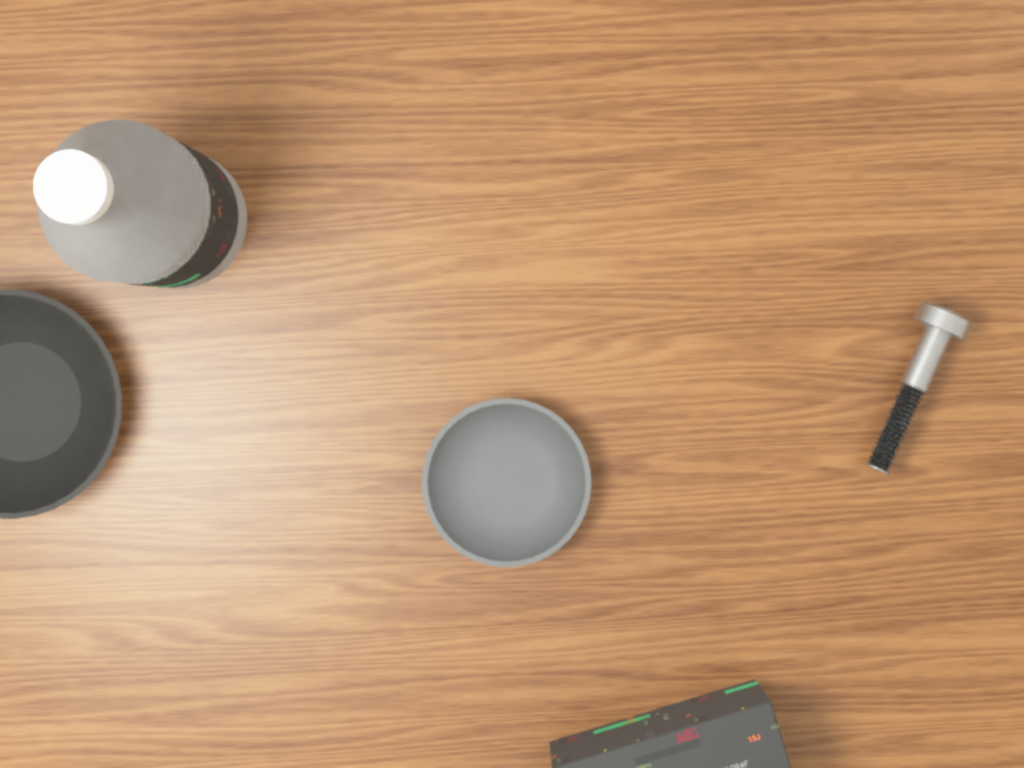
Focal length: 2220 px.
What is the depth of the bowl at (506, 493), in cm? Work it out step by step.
Real span: about 9.1 cm
Edge pixels: (506, 398), (506, 566)
Apparent span = 566 - 398 = 168 px
Distance from the camera = focal length * real span / apparent span = 2220 * 9.1 / 168 = 120.2 cm
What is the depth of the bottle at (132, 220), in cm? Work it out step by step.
Real span: about 7.4 cm
Edge pixels: (101, 280), (175, 140)
Apparent span = sqrt((175 - 101)^2 + (280 - 140)^2) = 158 px
Distance from the camera = focal length * real span / apparent span = 2220 * 7.4 / 158 = 104.0 cm
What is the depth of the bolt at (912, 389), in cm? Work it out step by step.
Real span: about 9.5 cm
Edge pixels: (877, 469), (948, 309)
Apparent span = sqrt((948 - 877)^2 + (469 - 309)^2) = 175 px
Distance from the camera = focal length * real span / apparent span = 2220 * 9.5 / 175 = 120.5 cm
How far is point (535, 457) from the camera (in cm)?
122.0
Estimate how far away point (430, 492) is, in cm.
120.4
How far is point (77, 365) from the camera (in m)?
1.214
